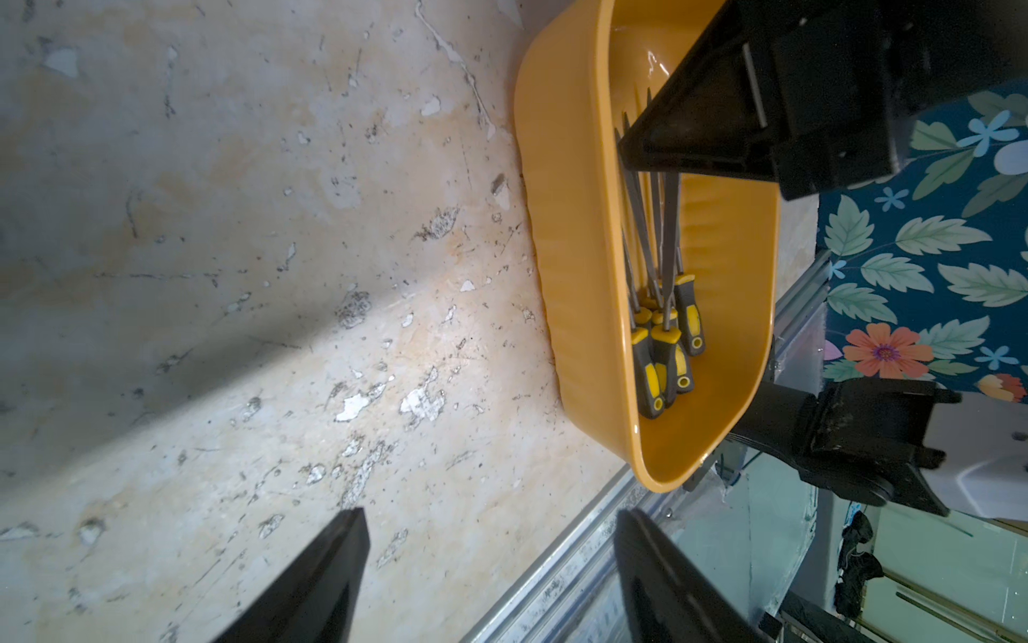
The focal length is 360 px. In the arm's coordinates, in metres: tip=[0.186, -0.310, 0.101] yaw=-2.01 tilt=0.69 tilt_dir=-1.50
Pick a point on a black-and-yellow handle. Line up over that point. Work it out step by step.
Black-and-yellow handle: at (648, 382)
Spot straight below the gripper: (385, 412)
Gap right in the picture ≈ 0.167 m
Gap up in the picture ≈ -0.011 m (as if seen from straight overhead; perspective puts the point's pixel above the landing spot)
Picture right, in the arm's axes = (cos(yaw), sin(yaw)) = (cos(-2.01), sin(-2.01)) = (-0.425, -0.905)
Picture up, in the arm's axes = (-sin(yaw), cos(yaw)) = (0.905, -0.425)
Move = gap right × picture right + gap up × picture up = 0.167 × (-0.425, -0.905) + (-0.011) × (0.905, -0.425) = (-0.081, -0.146) m
Goal = tip + move = (0.186, -0.310) + (-0.081, -0.146) = (0.105, -0.456) m
Distance to move = √((-0.081)² + (-0.146)²) = 0.167 m
Lined up to begin with (within 0.02 m)? 0.167 ≥ 0.02, so no
